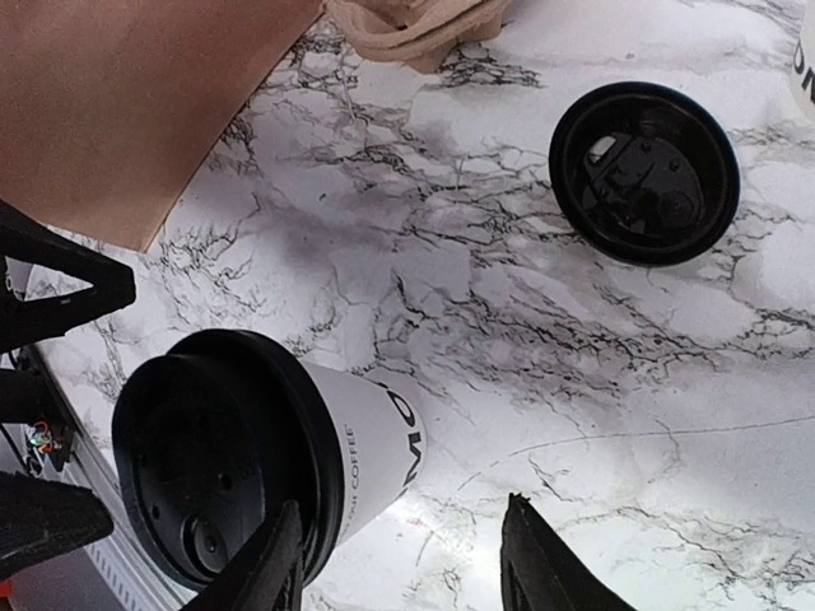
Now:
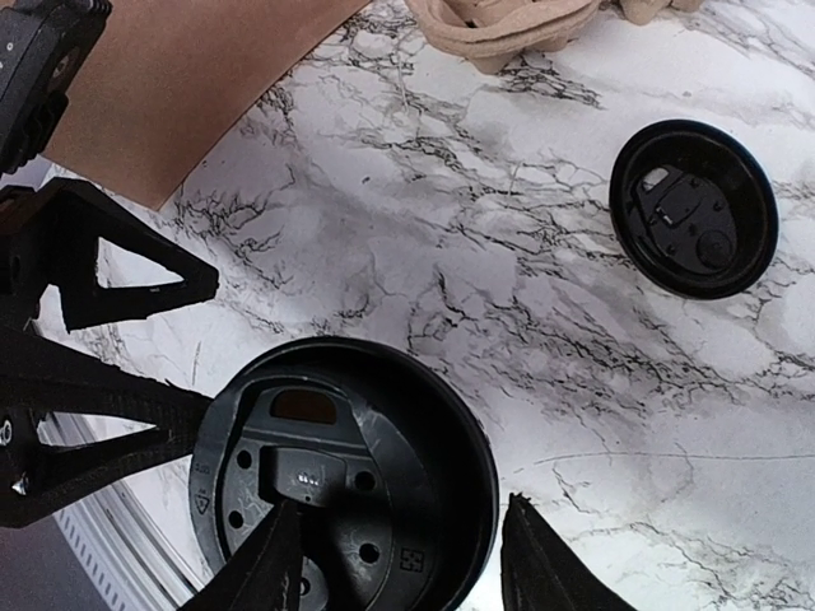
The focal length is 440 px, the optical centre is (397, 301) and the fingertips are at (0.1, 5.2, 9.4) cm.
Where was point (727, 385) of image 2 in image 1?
[706, 352]
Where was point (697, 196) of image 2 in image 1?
[649, 159]
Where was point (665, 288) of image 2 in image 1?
[622, 260]
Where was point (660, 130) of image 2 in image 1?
[598, 97]
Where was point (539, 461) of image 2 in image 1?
[514, 452]
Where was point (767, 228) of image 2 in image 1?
[727, 180]
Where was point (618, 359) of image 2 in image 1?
[583, 340]
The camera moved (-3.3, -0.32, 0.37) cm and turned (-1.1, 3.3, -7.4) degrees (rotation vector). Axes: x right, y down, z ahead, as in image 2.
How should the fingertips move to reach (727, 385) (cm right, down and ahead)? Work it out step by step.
In image 1: (706, 352)
Lens distortion: too large to triangulate
Depth by eye ~ 16.5 cm
Right of the camera ~ 15.7 cm
Down from the camera ~ 3.9 cm
From the fingertips = (right, down, depth) - fingertips = (15.7, 3.9, 16.5) - (0.1, 5.2, 9.4) = (15.6, -1.3, 7.1) cm
Is that point where the fingertips would close? no
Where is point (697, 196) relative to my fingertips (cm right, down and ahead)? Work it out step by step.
In image 1: (649, 159)
Lens distortion: too large to triangulate
Depth by eye ~ 18.0 cm
Right of the camera ~ 15.0 cm
Down from the camera ~ -5.3 cm
From the fingertips = (right, down, depth) - fingertips = (15.0, -5.3, 18.0) - (0.1, 5.2, 9.4) = (14.9, -10.5, 8.6) cm
Is that point where the fingertips would close? no
